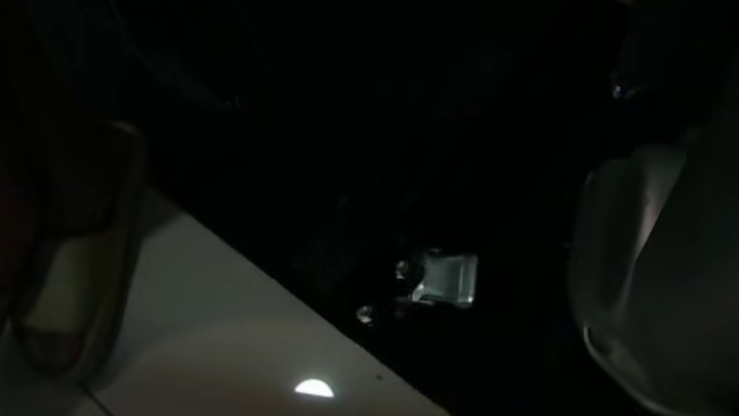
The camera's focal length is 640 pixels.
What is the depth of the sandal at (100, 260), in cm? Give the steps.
Actual span ≈ 19.1 cm
Edges: (41, 369), (143, 184)
Span in pixels = √((143 - 41)² + (369 - 184)²) = 211 px
Distance = focal length × actual span / span in pixels = 640 × 19.1 / 211 = 57.9 cm
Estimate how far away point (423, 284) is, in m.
0.529
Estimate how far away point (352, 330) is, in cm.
54.7
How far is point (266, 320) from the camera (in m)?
0.566
